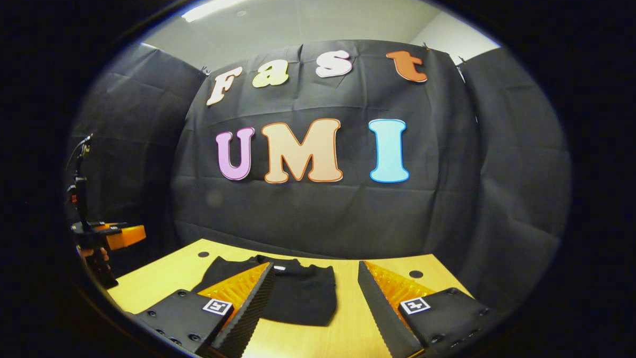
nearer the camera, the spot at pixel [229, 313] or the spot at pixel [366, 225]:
The spot at pixel [229, 313].
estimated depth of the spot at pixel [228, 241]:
0.818 m.
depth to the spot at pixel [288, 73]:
0.795 m.
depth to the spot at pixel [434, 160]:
0.634 m.
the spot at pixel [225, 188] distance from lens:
0.830 m.
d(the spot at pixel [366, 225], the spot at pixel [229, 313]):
0.686 m.
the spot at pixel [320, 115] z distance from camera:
0.742 m.
